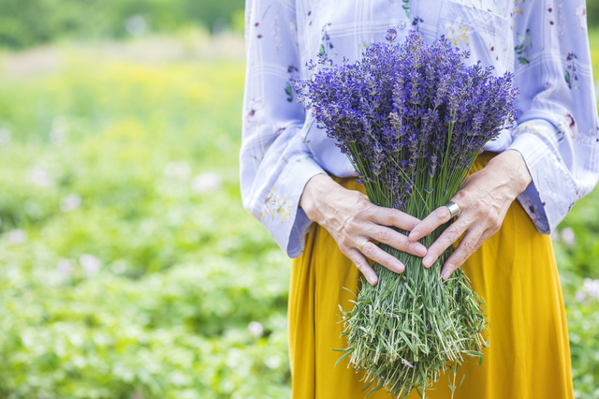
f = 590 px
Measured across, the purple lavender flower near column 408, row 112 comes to 250mm.
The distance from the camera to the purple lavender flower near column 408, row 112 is 675mm.
